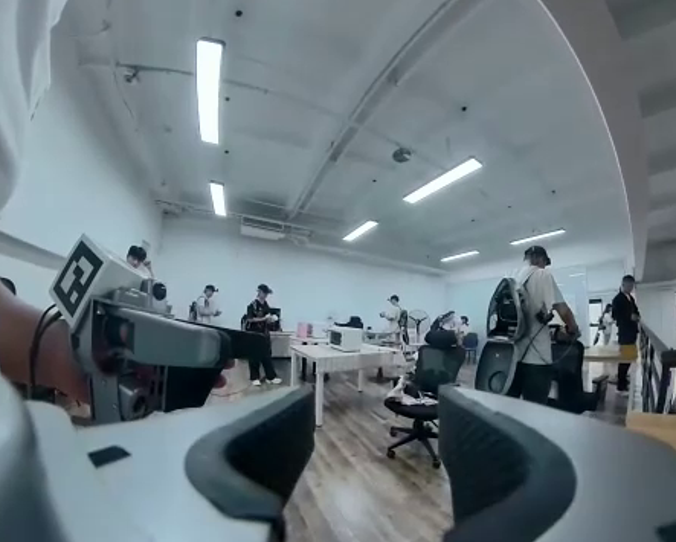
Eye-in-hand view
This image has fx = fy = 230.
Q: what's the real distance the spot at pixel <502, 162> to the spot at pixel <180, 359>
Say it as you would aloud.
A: four hundred twenty-five centimetres
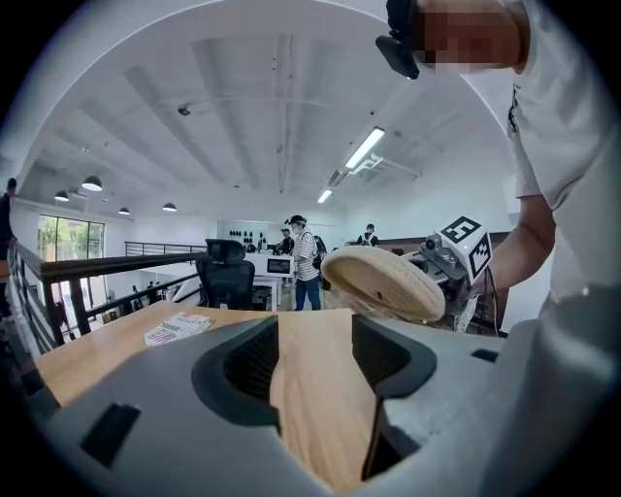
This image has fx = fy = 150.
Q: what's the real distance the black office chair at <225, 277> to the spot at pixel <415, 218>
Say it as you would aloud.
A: three hundred forty-six centimetres
